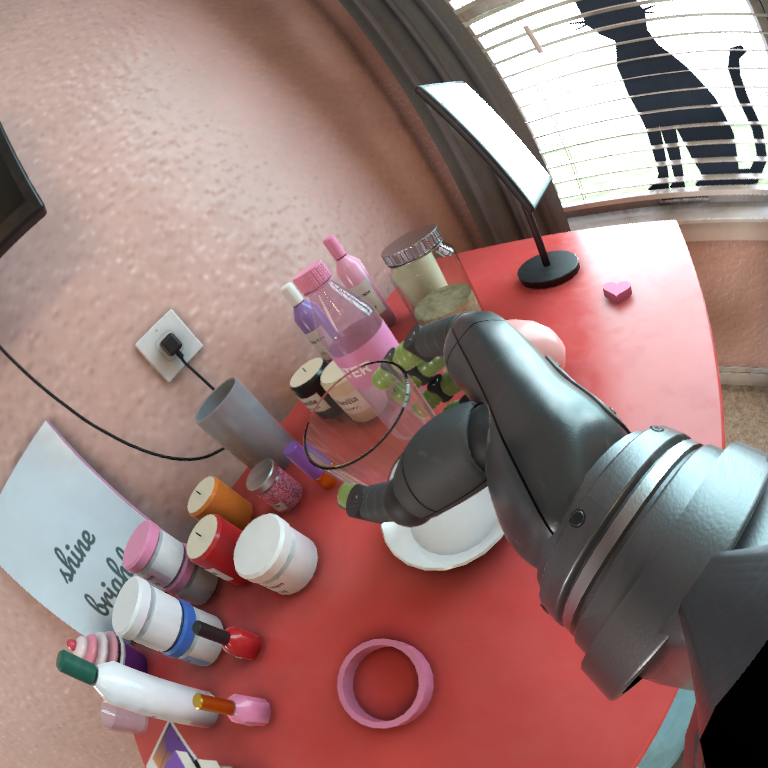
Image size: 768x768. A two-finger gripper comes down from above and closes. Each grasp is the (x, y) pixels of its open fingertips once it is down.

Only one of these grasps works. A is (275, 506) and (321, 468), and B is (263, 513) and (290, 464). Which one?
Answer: B

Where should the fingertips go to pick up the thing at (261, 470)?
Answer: [[260, 509], [293, 467]]

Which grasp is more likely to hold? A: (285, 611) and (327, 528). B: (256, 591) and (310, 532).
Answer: B

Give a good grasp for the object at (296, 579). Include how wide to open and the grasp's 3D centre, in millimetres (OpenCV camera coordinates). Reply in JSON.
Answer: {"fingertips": [[258, 595], [299, 520]], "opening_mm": 90, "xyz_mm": [-103, 171, 287]}

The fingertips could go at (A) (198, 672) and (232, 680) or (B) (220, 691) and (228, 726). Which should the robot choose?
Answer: B

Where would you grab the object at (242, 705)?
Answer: [[212, 723], [246, 692]]

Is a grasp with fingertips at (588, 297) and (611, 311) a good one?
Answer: No

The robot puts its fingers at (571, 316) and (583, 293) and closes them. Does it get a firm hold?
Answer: No

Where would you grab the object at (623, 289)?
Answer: [[596, 295], [639, 290]]

